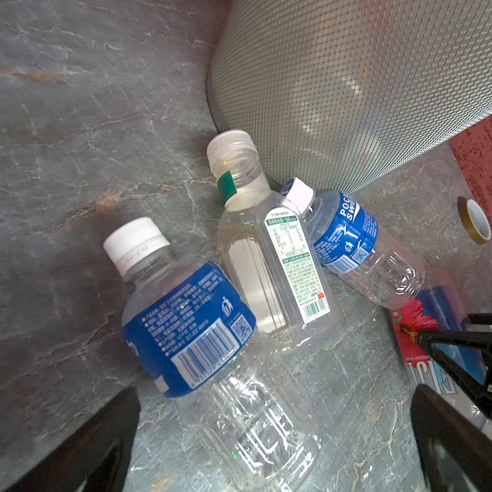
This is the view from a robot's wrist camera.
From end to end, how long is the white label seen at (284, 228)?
0.077 metres
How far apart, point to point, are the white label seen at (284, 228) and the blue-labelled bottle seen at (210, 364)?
0.098 metres
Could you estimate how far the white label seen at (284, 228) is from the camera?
0.198 metres
